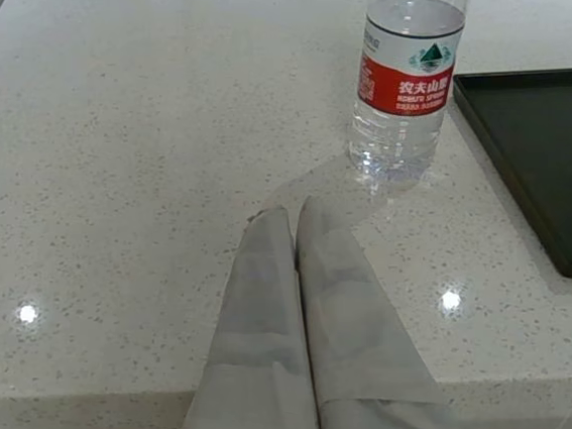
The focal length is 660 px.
**Distance of the bottle at pixel column 410, row 56 from the lens? In millimetres, please. Return JSON.**
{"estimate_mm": 431}

**Distance of point column 340, row 110 from the lens? In millimetres, please. Return JSON.**
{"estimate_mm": 581}

**Distance of point column 557, row 378 from the lens? In millimetres, please. Return JSON.**
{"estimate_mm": 363}

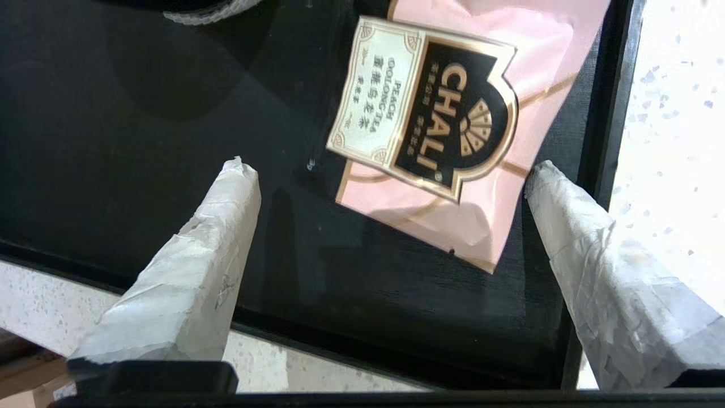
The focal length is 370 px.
**Distance of point column 214, row 157 from the lens? In millimetres, please. Return JSON.**
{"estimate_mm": 172}

**Distance of the black kettle tray at pixel column 141, row 142 from the lens? In millimetres, please. Return JSON.**
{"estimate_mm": 188}

**Distance of the pink-and-black tea sachet at pixel column 447, row 113 from the lens? In millimetres, please. Return JSON.**
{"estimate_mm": 124}

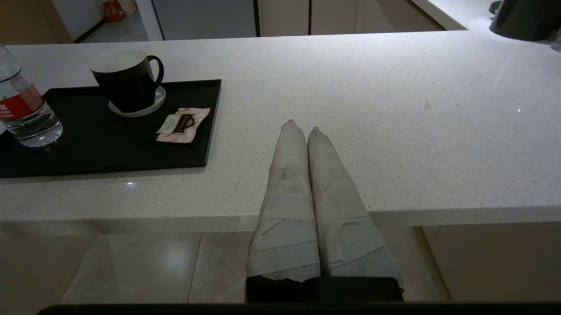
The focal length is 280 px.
**Distance of point column 220, row 85 from the lens? In millimetres, please. Return JSON.**
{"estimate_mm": 576}

**Distance of the tray at pixel column 109, row 149 from the lens? In millimetres, please. Return JSON.**
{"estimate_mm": 450}

**Distance of point column 199, row 109 from the lens? In millimetres, please. Return JSON.**
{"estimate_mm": 513}

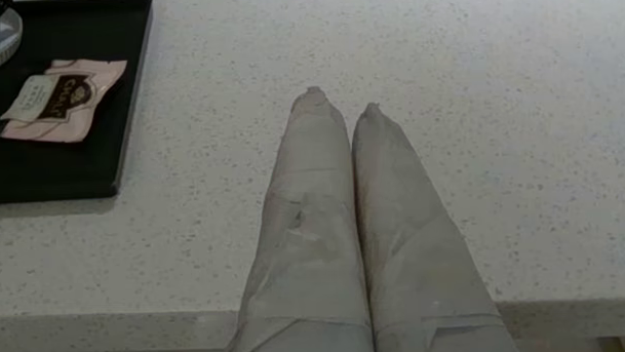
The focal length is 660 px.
**Distance of point column 564, row 210 from the lens? In millimetres, please. Return JSON.**
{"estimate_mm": 413}

**Distance of point column 135, row 224 from the lens? In millimetres, please. Return JSON.**
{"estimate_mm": 408}

**Distance of point column 489, row 83 from the lens? In millimetres, please. Return JSON.**
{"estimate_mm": 504}

